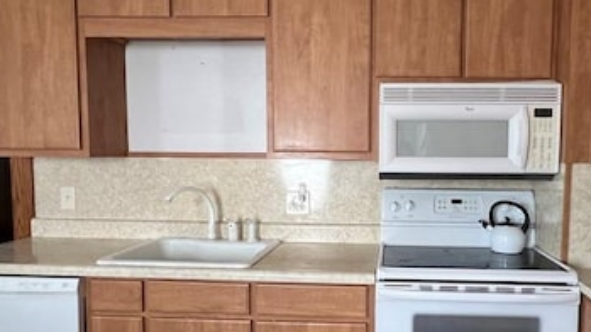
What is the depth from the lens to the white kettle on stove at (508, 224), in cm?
246.1
